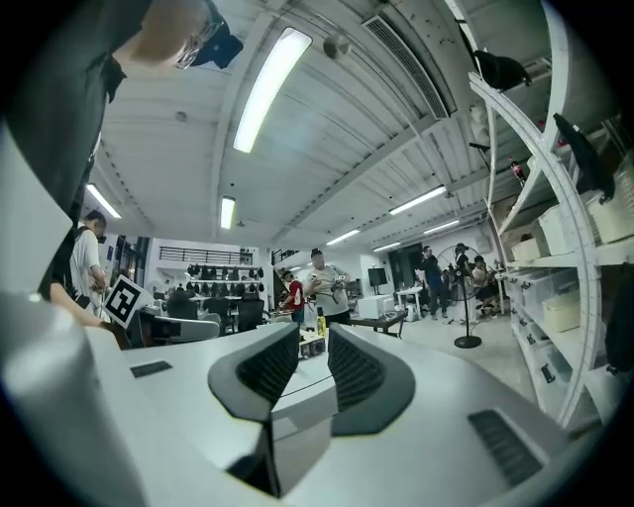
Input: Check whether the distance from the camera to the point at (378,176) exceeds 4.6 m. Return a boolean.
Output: false
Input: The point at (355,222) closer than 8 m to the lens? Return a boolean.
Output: true
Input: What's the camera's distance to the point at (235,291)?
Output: Its depth is about 3.48 m.
